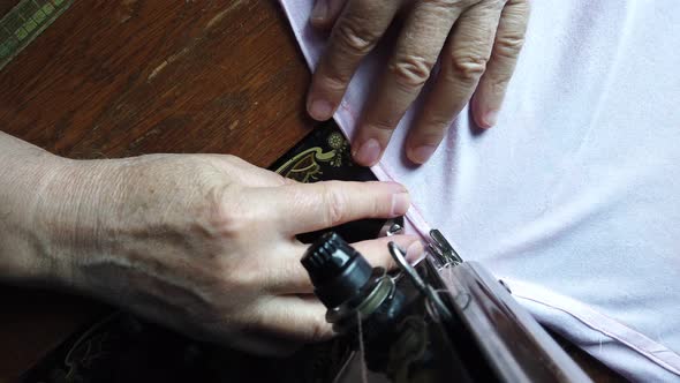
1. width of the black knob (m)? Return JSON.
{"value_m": 0.021}
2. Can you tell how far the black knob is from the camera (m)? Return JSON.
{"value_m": 0.279}
